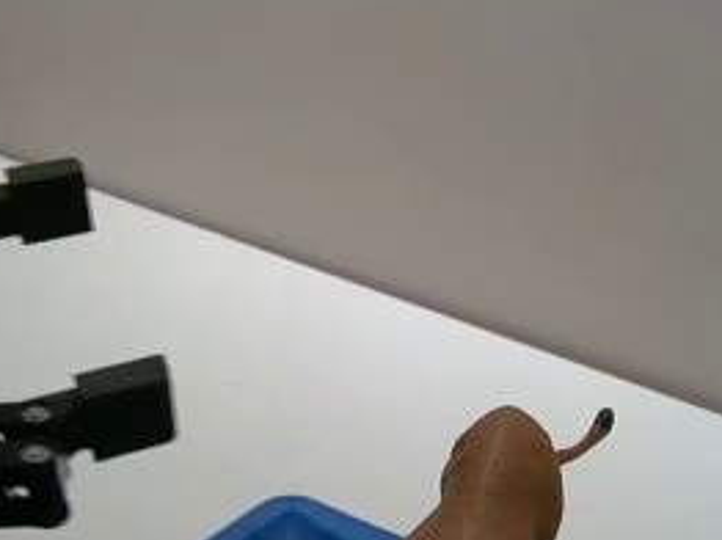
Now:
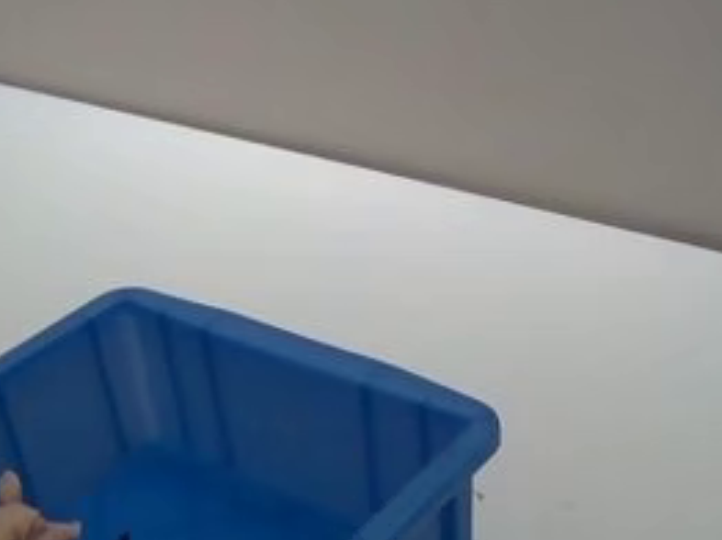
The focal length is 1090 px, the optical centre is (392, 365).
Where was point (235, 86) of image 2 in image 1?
[362, 231]
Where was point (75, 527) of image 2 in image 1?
out of view
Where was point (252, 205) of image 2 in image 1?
[379, 366]
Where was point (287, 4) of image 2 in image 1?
[432, 159]
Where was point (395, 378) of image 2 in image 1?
out of view
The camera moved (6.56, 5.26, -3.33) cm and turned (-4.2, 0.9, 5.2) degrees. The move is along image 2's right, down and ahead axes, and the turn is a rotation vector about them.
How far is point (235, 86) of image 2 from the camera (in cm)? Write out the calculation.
Match in image 1: (362, 231)
Lens distortion: small
Without the rotation = (362, 231) rotated by (4.2, -0.9, -5.2) degrees = (329, 153)
Shift in x = 329 − 235 = 94 px
Pixels from centre = 329 − 392 = -63 px
Depth = (focal length × move right − pixels from centre × move ahead) ÷ shift = (1090 × 6.56 − (-63) × (-3.33)) ÷ 94 = (7150.4 − 209.79) ÷ 94 = 6940.61 ÷ 94 = 73.8 cm
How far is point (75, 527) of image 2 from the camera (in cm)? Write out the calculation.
Match in image 1: out of view, so can't triangulate
Depth ≈ 36.5 cm
